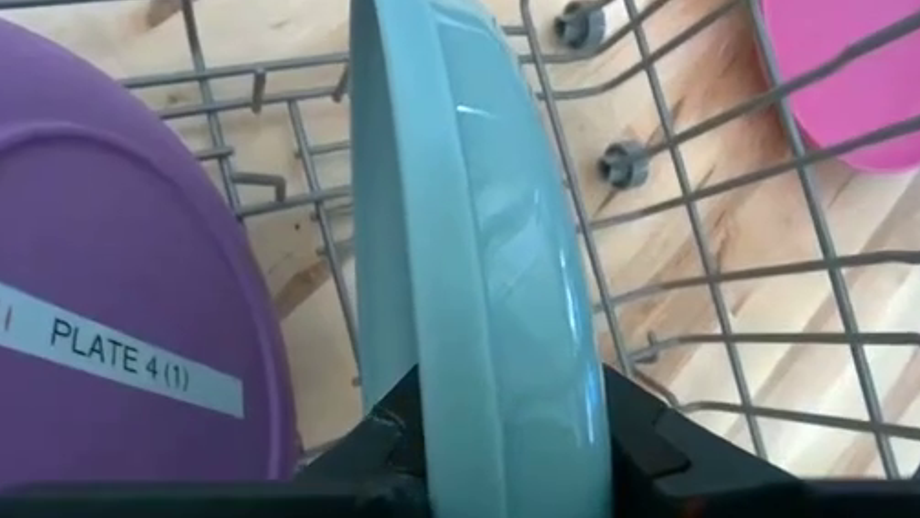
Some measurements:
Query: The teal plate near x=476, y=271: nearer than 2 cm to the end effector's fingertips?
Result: No.
